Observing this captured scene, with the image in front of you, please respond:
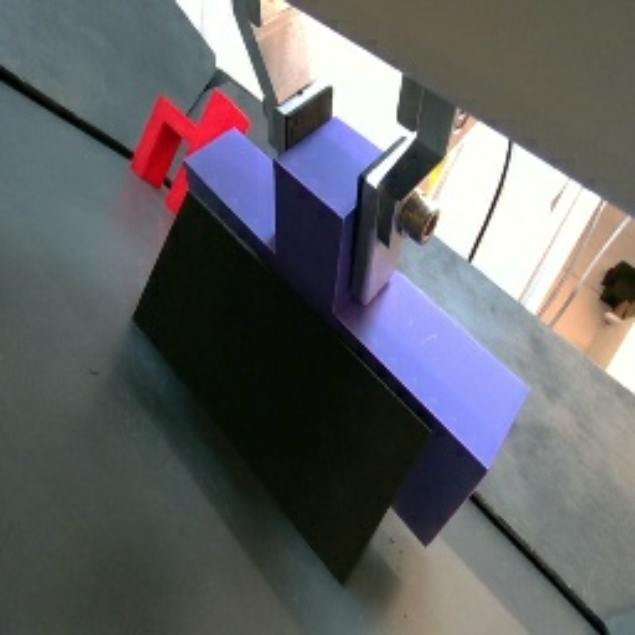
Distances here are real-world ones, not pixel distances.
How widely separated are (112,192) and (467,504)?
0.334m

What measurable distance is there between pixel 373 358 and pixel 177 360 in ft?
0.264

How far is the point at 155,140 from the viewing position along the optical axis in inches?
15.90

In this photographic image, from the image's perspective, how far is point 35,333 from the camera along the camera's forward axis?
12.0cm

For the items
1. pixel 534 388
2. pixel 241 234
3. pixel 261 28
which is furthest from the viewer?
pixel 534 388

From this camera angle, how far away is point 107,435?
0.355ft

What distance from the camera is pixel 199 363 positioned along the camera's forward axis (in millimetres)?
155

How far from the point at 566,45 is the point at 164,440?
122 millimetres

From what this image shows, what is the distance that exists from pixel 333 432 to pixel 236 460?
3.7 cm

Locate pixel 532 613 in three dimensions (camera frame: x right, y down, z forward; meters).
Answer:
(0.129, 0.129, 0.224)

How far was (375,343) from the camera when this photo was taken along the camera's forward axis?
0.135 meters

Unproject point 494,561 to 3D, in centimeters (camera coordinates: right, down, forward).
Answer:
(12.0, 11.7, 24.9)

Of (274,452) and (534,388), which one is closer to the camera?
(274,452)

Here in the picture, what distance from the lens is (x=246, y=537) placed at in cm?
11.5

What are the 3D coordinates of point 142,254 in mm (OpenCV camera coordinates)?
(-104, -31, 240)

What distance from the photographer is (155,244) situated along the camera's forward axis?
10.63 inches

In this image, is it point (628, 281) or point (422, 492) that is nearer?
point (422, 492)

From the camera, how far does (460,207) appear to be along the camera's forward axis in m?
0.683

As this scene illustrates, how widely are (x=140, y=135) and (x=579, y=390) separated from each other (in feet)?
1.724

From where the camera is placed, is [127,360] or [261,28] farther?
[127,360]

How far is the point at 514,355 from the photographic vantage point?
15.67 inches

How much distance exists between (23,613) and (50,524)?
0.016 m

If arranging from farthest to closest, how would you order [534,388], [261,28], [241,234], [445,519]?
[534,388] > [241,234] > [445,519] > [261,28]
